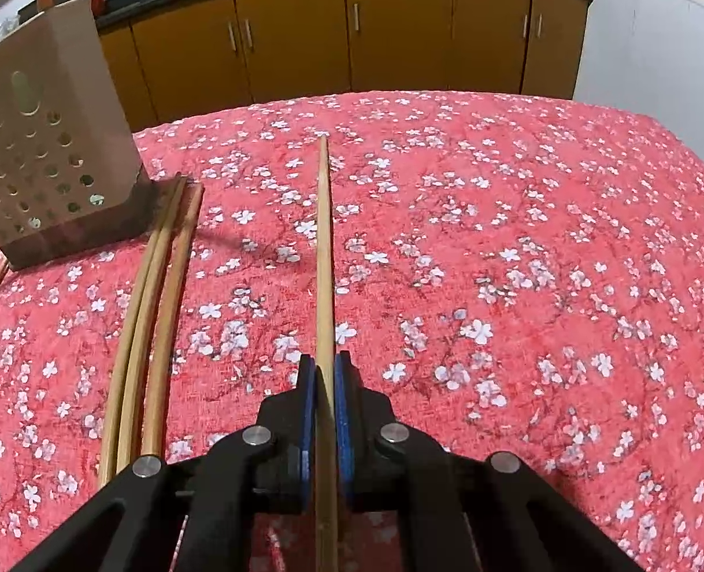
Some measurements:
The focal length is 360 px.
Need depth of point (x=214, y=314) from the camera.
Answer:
~149 mm
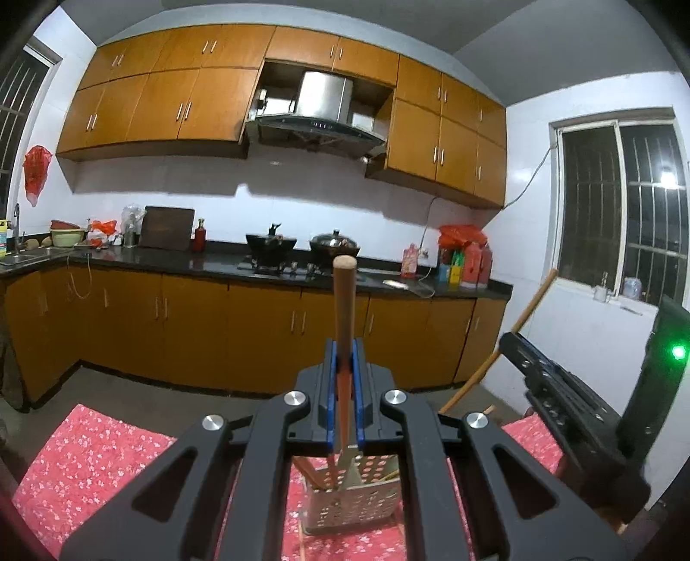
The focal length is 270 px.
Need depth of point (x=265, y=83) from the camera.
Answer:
~1480 mm
